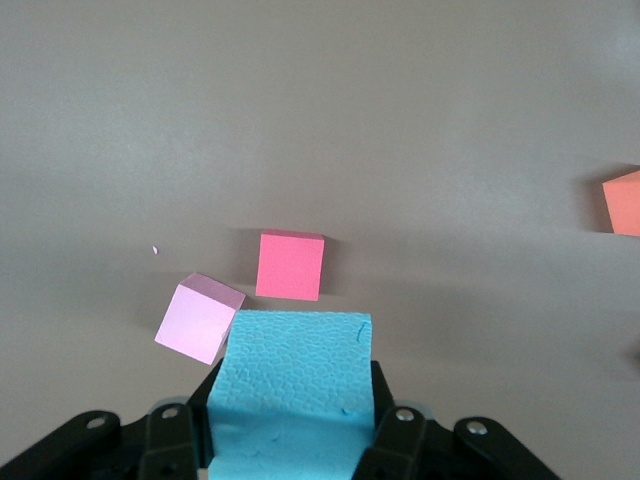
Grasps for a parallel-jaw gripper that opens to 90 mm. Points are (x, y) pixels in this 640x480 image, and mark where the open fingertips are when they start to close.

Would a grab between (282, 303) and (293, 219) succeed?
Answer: Yes

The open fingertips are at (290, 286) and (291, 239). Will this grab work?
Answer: No

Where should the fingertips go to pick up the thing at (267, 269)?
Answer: [[251, 258], [329, 266]]

